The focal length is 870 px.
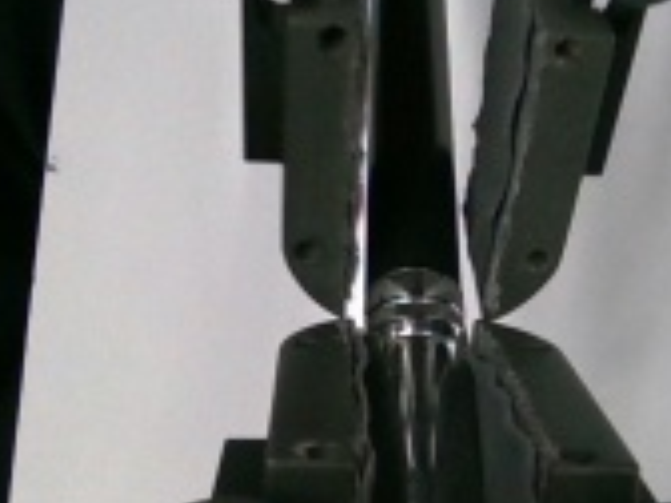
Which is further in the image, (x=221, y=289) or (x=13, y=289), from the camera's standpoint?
(x=13, y=289)

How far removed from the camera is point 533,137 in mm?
107

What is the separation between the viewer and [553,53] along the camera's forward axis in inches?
3.96

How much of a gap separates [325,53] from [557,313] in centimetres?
10.6

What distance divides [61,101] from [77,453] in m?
0.078

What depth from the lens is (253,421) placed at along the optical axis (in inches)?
7.33

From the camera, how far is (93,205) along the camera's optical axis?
0.634 feet

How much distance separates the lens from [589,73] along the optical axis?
103 millimetres

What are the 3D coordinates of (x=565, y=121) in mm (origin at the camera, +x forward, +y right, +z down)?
(107, 28, -15)

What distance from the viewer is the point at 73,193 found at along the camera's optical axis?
194 mm

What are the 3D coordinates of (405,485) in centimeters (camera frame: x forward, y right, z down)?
(8.3, 0.7, 2.3)

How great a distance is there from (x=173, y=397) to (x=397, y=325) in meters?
0.105

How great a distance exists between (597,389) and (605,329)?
0.013 metres

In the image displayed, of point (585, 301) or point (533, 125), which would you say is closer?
point (533, 125)

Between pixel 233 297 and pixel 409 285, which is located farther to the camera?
pixel 233 297

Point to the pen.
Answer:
(409, 89)

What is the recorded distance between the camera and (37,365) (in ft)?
0.626

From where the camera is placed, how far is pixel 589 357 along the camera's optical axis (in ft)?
0.600
